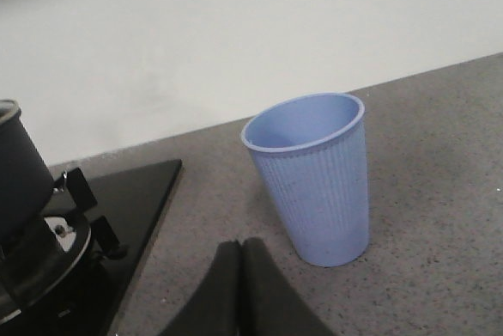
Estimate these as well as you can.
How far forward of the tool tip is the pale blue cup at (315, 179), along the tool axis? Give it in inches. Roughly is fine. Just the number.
5

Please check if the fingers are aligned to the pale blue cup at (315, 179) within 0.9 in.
no

